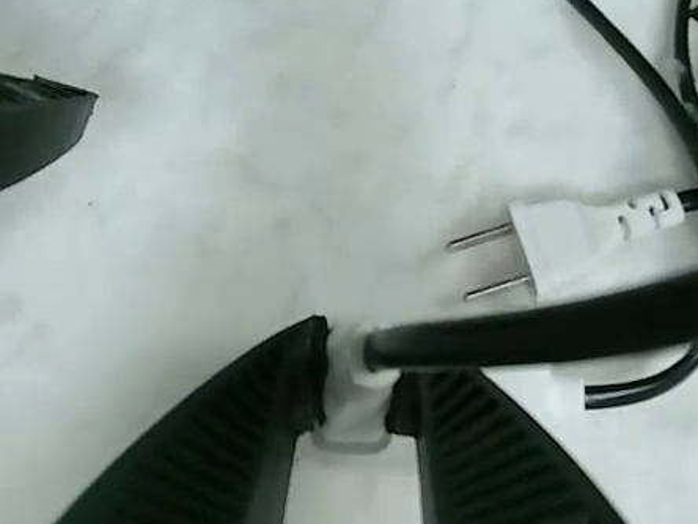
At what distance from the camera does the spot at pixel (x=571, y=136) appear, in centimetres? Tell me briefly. In camera coordinates, the spot at pixel (x=571, y=136) has a depth of 17 centimetres.
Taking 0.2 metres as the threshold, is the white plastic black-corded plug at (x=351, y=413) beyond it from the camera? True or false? false
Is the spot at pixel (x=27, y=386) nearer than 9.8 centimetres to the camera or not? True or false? false
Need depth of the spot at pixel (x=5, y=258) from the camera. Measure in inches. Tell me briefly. Seen from the camera, the spot at pixel (x=5, y=258) lies at a depth of 7 inches.
